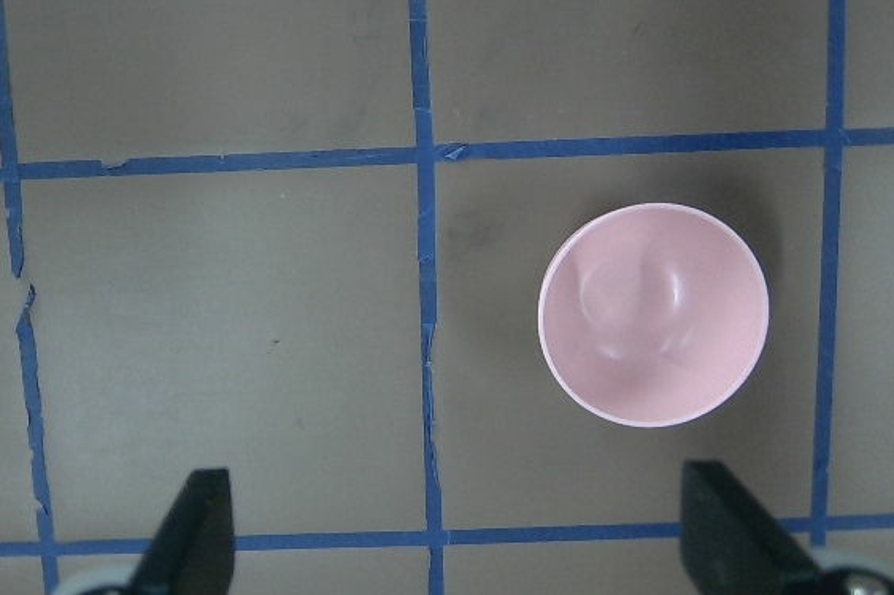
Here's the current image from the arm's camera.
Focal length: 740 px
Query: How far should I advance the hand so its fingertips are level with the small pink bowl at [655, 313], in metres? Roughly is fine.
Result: The approach depth from the fingertips to the small pink bowl at [655, 313] is about 0.27 metres.
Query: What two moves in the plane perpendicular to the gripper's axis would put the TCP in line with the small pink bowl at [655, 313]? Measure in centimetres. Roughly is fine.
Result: Aligning the claw with the small pink bowl at [655, 313] in gripper coordinates takes 14 centimetres to the right and 3 centimetres down.
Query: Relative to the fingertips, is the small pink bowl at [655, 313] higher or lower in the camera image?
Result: The small pink bowl at [655, 313] is higher in the camera image.
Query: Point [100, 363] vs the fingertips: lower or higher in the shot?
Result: In the shot, point [100, 363] appears higher than the fingertips.
